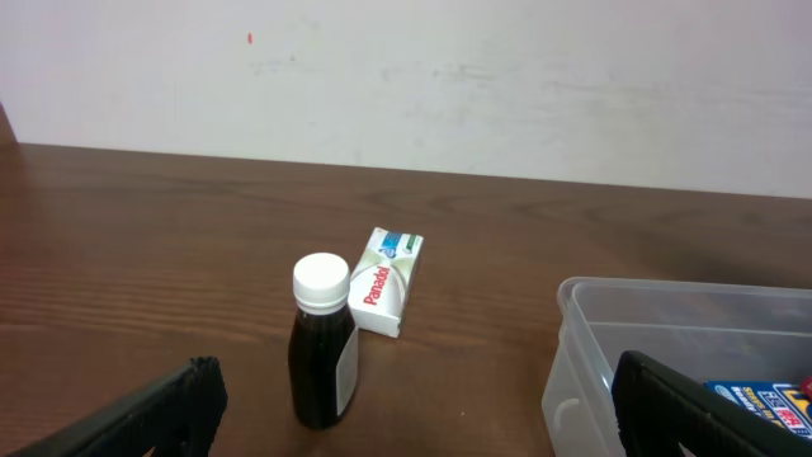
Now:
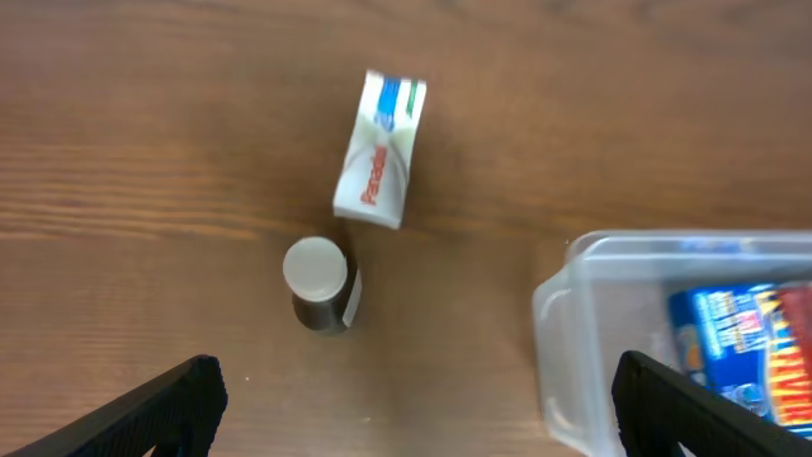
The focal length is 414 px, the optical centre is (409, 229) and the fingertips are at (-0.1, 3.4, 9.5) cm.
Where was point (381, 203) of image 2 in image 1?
[382, 304]
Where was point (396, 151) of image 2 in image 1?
[397, 270]
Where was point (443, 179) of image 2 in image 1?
[441, 306]
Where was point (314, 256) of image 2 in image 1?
[320, 262]
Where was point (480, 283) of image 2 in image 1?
[483, 390]
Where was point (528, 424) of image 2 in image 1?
out of view
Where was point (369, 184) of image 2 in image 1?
[372, 290]
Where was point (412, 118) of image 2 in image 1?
[412, 253]
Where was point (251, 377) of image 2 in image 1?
out of view
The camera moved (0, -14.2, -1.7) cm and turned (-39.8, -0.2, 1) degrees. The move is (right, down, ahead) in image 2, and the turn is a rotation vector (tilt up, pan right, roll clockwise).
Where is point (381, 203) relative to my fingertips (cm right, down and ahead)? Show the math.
Match in image 1: (382, 304)
Lens distortion: small
Without the rotation = (382, 304) rotated by (39.8, 0.2, -1) degrees = (379, -5)
Parallax in y = -5 - 203 = -208 px
Pixels from centre = -5 - 229 = -234 px
Depth = (focal length * move down - pixels from centre * move ahead) / parallax = (414 * (-14.2) - (-234) * (-1.7)) / (-208) = (-5878.8 - 397.8) / (-208) = -6276.6 / (-208) = 30.2 cm
Right of the camera = (x - centre x) * depth / focal length = (381 - 409) * 30.2 / 414 = -2.0 cm
Down from the camera = (y - centre y) * depth / focal length = (203 - 229) * 30.2 / 414 = -1.9 cm
From the fingertips = (right, down, depth) - fingertips = (-2.0, -1.9, 30.2) - (-0.1, 3.4, 9.5) = (-1.9, -5.3, 20.7) cm
Between the fingers? no
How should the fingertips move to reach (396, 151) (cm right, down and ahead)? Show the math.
Match in image 1: (397, 270)
Lens distortion: small
Without the rotation = (397, 270) rotated by (39.8, 0.2, -1) degrees = (394, -51)
Parallax in y = -51 - 151 = -202 px
Pixels from centre = -51 - 229 = -280 px
Depth = (focal length * move down - pixels from centre * move ahead) / parallax = (414 * (-14.2) - (-280) * (-1.7)) / (-202) = (-5878.8 - 476) / (-202) = -6354.8 / (-202) = 31.5 cm
Right of the camera = (x - centre x) * depth / focal length = (396 - 409) * 31.5 / 414 = -1.0 cm
Down from the camera = (y - centre y) * depth / focal length = (151 - 229) * 31.5 / 414 = -5.9 cm
From the fingertips = (right, down, depth) - fingertips = (-1.0, -5.9, 31.5) - (-0.1, 3.4, 9.5) = (-0.9, -9.3, 22.0) cm
Between the fingers? no
